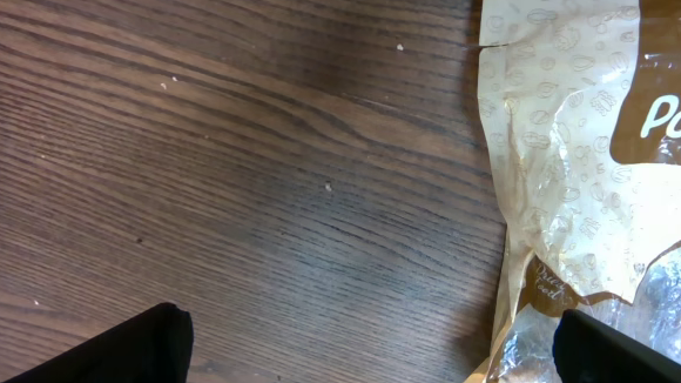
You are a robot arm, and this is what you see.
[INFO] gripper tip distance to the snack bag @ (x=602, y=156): 9.0 centimeters
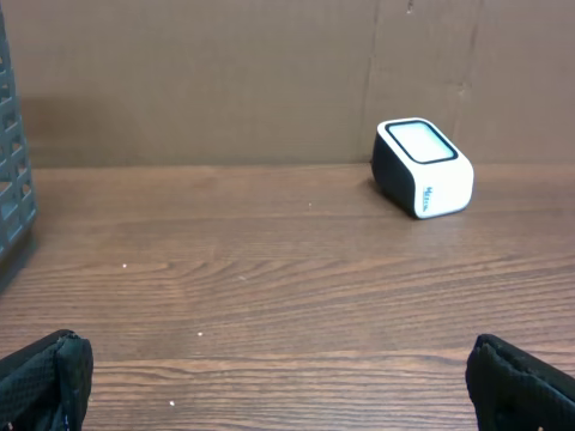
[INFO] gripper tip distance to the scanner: 41.6 centimeters
